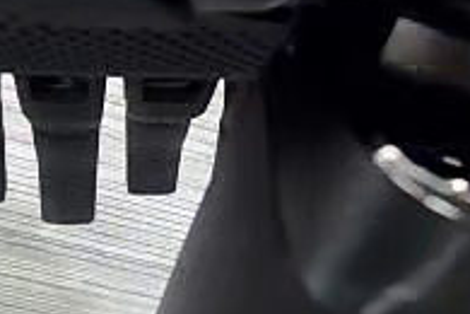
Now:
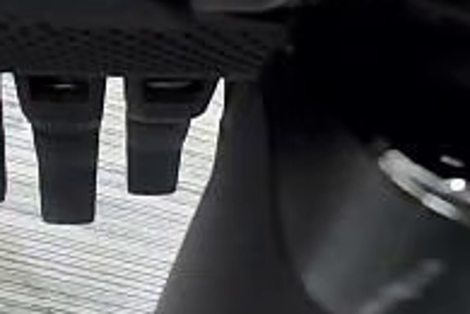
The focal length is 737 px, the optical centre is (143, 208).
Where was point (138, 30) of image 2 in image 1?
on the gripper
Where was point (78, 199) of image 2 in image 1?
on the gripper
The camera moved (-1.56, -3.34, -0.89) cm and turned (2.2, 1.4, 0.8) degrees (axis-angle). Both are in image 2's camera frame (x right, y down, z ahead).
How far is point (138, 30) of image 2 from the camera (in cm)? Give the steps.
In image 1: it moves with the camera, so can't triangulate
Depth ≈ 7.1 cm
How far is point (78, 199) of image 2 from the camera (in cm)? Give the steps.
In image 1: it moves with the camera, so can't triangulate
Depth ≈ 22.8 cm
